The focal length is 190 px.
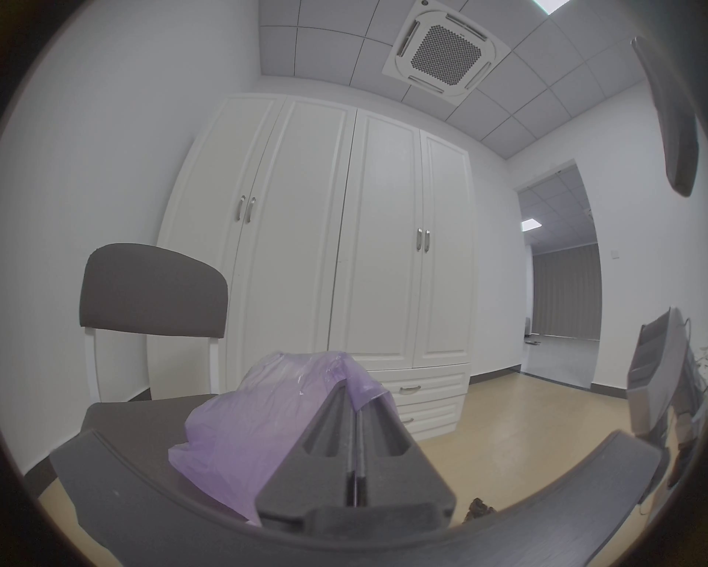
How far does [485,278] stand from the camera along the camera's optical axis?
1668 mm

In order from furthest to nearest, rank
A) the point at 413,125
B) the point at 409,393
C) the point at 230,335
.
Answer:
1. the point at 413,125
2. the point at 409,393
3. the point at 230,335

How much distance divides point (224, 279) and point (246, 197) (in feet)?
1.328

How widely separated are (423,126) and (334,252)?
1.974 meters

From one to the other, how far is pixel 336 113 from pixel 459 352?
142.7cm

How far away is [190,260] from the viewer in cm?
40.1

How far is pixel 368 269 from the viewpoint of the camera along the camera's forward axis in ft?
2.609

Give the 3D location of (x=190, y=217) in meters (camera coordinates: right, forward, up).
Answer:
(-0.678, 0.615, 0.277)

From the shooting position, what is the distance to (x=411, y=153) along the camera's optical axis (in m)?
0.896

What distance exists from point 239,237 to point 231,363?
0.494 m

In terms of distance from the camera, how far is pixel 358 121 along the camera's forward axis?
83.0cm

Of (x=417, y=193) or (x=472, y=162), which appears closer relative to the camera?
(x=417, y=193)

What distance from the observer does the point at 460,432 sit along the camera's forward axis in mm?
861

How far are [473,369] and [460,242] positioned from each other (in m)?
1.373

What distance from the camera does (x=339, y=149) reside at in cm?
79.3

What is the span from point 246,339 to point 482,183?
2.572m

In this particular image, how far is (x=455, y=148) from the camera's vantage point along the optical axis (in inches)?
38.78

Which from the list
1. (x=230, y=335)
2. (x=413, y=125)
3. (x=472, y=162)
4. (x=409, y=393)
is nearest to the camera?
(x=230, y=335)

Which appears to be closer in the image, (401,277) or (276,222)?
(276,222)

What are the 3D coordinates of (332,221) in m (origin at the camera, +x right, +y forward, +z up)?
(-0.090, 0.766, 0.260)

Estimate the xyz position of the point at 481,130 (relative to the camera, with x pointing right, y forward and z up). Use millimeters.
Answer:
(1589, 1684, 1914)

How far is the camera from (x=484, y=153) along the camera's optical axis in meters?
1.861

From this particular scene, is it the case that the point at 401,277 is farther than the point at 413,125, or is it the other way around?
the point at 413,125
